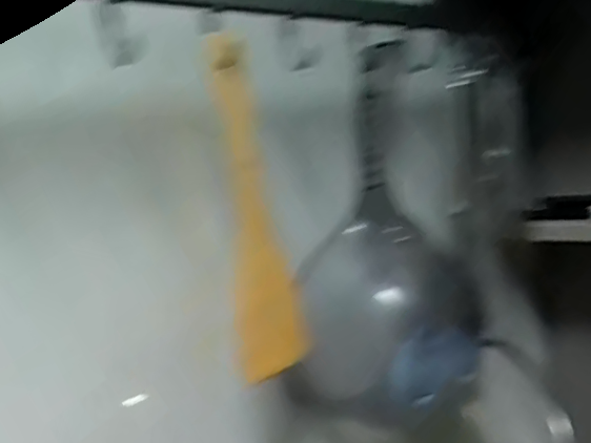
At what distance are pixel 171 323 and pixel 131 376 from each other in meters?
0.042

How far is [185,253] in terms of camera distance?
0.370 meters

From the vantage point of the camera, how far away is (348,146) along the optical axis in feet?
1.402

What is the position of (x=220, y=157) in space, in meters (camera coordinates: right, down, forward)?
(-0.045, -0.038, 0.351)

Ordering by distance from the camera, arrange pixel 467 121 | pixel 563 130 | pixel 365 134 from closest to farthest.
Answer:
1. pixel 365 134
2. pixel 467 121
3. pixel 563 130

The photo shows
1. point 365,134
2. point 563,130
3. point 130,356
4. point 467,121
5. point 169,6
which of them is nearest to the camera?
point 169,6

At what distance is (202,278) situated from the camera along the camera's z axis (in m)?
0.374

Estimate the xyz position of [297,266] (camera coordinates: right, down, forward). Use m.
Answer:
(0.001, 0.034, 0.451)

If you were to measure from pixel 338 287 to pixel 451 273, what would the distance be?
0.087 m

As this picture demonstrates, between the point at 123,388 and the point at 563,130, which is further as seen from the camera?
the point at 563,130

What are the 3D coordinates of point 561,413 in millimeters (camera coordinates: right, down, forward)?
(234, 169, 520)

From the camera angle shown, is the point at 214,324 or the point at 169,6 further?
the point at 214,324

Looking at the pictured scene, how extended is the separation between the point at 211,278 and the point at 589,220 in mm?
366

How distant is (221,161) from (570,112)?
1.303 ft

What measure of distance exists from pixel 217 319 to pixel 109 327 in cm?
6.7

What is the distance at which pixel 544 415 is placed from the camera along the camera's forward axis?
0.515m

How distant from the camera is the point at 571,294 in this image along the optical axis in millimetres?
590

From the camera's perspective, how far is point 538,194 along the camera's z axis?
23.06 inches

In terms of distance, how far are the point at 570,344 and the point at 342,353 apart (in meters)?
0.334

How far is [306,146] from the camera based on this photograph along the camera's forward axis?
440 millimetres

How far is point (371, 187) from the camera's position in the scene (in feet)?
1.422

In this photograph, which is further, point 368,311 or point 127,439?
point 368,311

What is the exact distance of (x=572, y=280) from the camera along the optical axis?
0.577 meters
